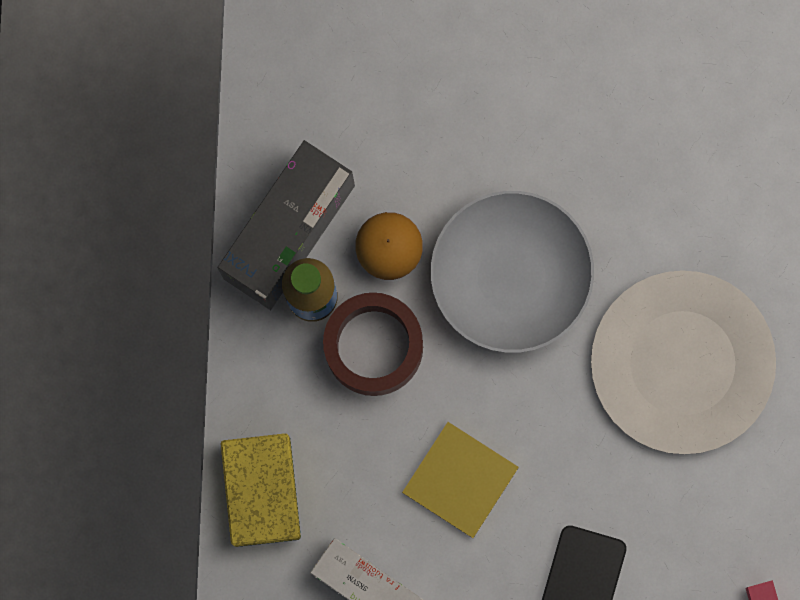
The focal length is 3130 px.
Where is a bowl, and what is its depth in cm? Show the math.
Location: (512, 271)
Edges: (431, 272), (593, 272)
Apparent size = 593 − 431 = 162 px
Actual size ≈ 17.0 cm
Depth = focal length × actual size / apparent size = 3130 × 17.0 / 162 = 328.5 cm
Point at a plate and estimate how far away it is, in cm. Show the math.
Location: (683, 362)
Edges: (591, 362), (775, 362)
Apparent size = 775 − 591 = 184 px
Actual size ≈ 19.3 cm
Depth = focal length × actual size / apparent size = 3130 × 19.3 / 184 = 328.3 cm
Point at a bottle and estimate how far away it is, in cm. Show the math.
Location: (309, 289)
Edges: (286, 297), (333, 282)
Apparent size = √((333 − 286)² + (297 − 282)²) = 49 px
Actual size ≈ 5.1 cm
Depth = focal length × actual size / apparent size = 3130 × 5.1 / 49 = 325.8 cm
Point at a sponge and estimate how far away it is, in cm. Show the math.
Location: (260, 490)
Edges: (255, 437), (266, 543)
Apparent size = √((266 − 255)² + (543 − 437)²) = 107 px
Actual size ≈ 11.0 cm
Depth = focal length × actual size / apparent size = 3130 × 11.0 / 107 = 321.8 cm
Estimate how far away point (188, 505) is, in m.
3.999
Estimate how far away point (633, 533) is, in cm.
328.4
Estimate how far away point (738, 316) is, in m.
3.300
